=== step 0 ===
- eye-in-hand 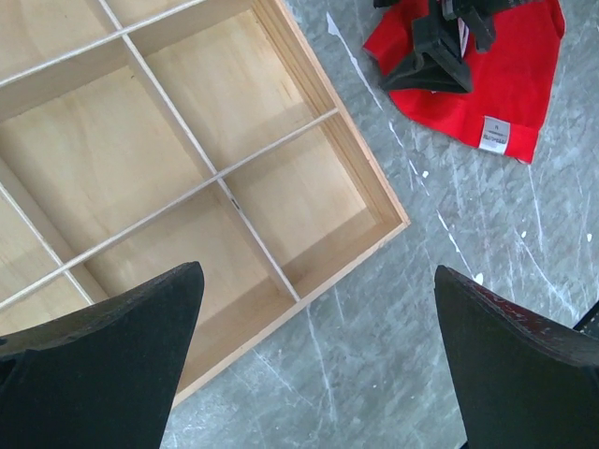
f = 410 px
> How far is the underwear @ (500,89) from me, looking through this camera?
40.4 cm.
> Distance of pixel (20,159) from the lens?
29.7 cm.
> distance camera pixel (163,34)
30.1 cm.
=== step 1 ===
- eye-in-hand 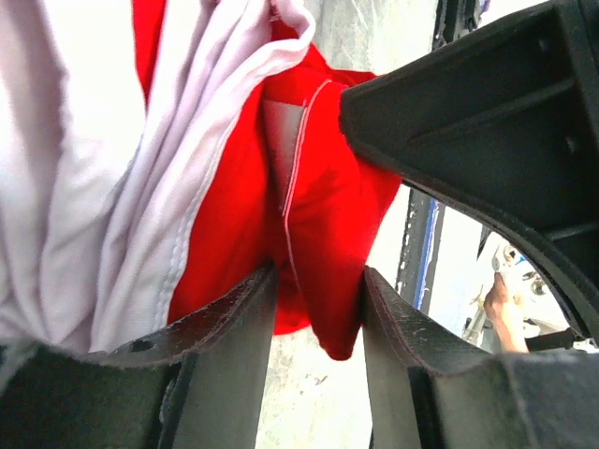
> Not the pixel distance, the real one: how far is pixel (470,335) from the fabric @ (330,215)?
83.9 cm.
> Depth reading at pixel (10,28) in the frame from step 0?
29.8 cm.
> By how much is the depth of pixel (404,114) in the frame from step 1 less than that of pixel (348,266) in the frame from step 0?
18.5 cm.
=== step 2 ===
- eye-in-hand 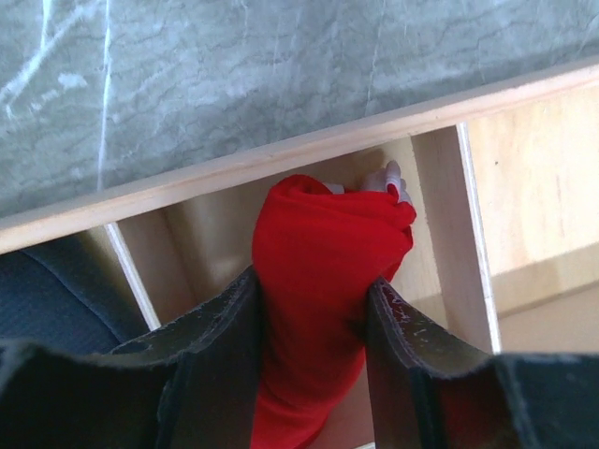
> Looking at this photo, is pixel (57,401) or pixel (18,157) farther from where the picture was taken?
Pixel (18,157).
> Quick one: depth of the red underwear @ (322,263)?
11.9 cm.
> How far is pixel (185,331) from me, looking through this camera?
8.6 cm.
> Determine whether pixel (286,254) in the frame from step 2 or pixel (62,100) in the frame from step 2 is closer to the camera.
Pixel (286,254) in the frame from step 2.
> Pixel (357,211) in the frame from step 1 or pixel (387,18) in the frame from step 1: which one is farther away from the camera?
Pixel (387,18) in the frame from step 1.
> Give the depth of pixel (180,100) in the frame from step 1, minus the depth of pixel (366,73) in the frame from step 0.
-27.0 cm.
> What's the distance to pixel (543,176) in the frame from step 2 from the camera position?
17.6 cm.
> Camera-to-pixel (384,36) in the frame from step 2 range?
15.9 cm.
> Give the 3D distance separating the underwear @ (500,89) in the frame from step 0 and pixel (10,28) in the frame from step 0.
42.3 cm.
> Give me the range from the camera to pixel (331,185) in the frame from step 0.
36.0 cm.
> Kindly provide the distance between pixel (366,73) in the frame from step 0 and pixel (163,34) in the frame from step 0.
17.9 cm.
